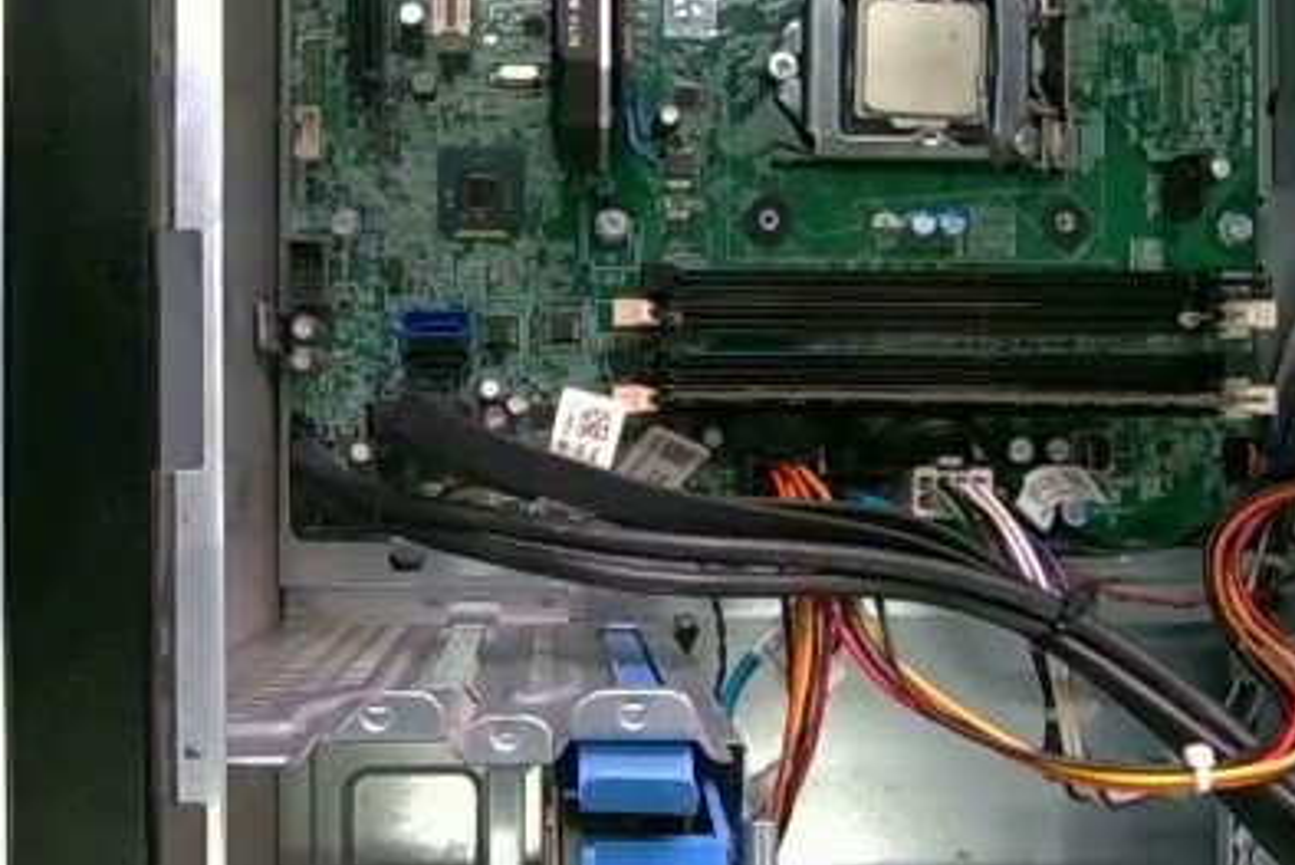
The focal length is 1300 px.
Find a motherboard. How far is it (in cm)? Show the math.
Pixel: (833, 50)
Endpoints: (287, 98), (1260, 98)
Apparent size = 1260 − 287 = 973 px
True size ≈ 24.4 cm
Distance = focal length × true size / apparent size = 1300 × 24.4 / 973 = 32.6 cm
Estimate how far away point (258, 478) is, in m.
0.30
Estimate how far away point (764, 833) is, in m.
0.19
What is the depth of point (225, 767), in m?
0.17
